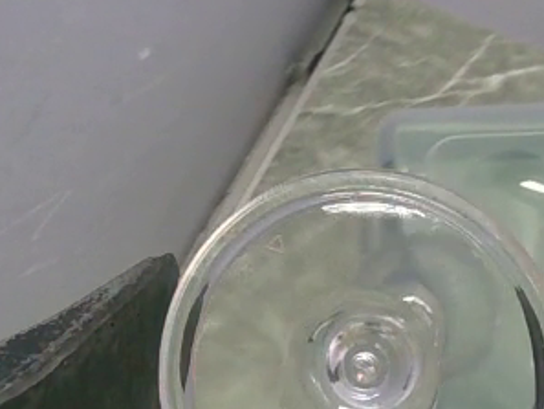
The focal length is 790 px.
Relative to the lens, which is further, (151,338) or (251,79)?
(251,79)

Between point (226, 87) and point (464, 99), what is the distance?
0.20m

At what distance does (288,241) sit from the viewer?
143 millimetres

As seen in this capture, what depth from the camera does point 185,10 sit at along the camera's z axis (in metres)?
0.49

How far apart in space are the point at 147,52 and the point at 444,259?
0.36 meters

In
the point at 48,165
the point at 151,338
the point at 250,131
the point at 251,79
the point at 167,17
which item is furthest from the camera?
the point at 250,131

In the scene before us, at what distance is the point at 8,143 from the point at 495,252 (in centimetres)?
30.3

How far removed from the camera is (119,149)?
1.592 feet

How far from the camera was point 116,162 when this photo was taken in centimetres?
48.9

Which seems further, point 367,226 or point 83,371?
point 367,226

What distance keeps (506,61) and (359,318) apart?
559mm

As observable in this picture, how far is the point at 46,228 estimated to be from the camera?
1.480ft

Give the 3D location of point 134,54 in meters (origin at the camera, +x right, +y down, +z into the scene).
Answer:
(-0.074, -0.083, 0.453)

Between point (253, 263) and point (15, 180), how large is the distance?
11.40 inches

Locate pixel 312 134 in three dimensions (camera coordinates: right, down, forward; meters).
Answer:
(0.035, -0.057, 0.650)

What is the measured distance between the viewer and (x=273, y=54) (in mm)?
648

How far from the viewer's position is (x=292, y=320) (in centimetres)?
14.2

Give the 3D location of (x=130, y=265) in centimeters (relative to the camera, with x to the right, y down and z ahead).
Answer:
(-9.4, 4.1, 56.8)

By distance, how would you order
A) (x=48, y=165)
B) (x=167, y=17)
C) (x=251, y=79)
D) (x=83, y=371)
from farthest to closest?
(x=251, y=79), (x=167, y=17), (x=48, y=165), (x=83, y=371)

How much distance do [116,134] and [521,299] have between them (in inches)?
14.59

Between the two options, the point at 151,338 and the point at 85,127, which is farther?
the point at 85,127

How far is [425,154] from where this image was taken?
15.82 inches

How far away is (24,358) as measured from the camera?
0.10 metres
